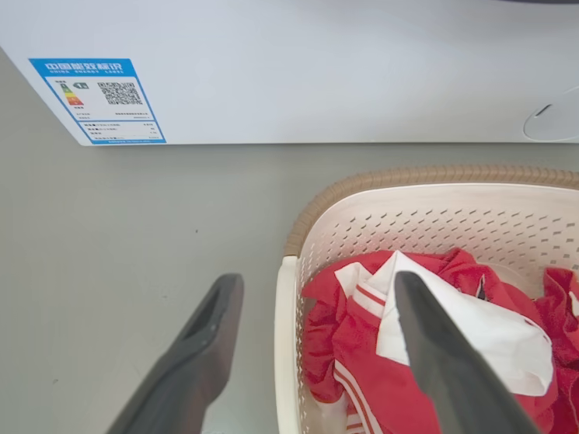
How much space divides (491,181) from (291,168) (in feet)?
0.66

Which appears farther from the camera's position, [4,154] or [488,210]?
[4,154]

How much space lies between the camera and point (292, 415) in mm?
194

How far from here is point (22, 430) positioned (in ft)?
1.02

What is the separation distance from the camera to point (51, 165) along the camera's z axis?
1.295 feet

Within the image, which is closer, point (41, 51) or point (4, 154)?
point (41, 51)

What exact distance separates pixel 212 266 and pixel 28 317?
0.16m

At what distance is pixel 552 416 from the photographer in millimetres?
274

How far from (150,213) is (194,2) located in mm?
214

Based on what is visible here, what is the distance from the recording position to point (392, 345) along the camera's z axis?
0.26m

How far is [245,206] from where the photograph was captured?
0.39 metres

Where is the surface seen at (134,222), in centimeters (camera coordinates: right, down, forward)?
(-15.0, 0.5, 37.9)

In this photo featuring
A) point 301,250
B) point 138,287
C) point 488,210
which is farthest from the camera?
point 138,287

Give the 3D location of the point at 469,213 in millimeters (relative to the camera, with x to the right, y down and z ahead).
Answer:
(146, -3, 299)

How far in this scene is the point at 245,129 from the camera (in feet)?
1.17

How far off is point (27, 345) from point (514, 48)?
1.482 ft

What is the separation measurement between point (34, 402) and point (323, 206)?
292 mm

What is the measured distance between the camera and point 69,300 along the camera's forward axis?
0.35 meters

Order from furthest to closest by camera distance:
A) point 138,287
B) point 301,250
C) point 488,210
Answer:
point 138,287 → point 488,210 → point 301,250

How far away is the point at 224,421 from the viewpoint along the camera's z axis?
0.32 meters

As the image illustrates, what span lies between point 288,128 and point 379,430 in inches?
10.35

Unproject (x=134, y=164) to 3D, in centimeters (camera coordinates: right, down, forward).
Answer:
(-15.7, -5.3, 39.8)

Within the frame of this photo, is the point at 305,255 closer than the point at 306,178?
Yes
